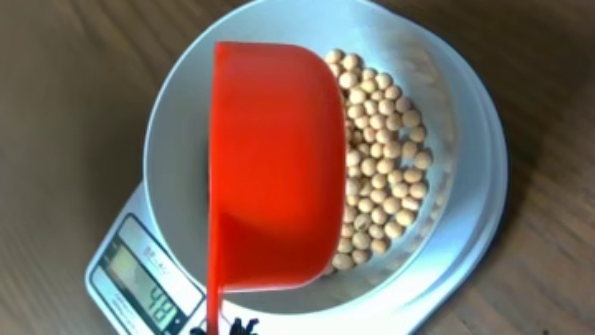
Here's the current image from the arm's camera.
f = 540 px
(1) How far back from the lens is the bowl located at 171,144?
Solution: around 22 cm
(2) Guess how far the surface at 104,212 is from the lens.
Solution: around 32 cm
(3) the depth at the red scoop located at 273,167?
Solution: around 10 cm
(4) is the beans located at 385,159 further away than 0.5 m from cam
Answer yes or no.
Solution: no
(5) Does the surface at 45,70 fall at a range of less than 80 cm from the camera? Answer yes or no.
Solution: yes
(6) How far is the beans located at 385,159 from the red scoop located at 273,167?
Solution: around 12 cm
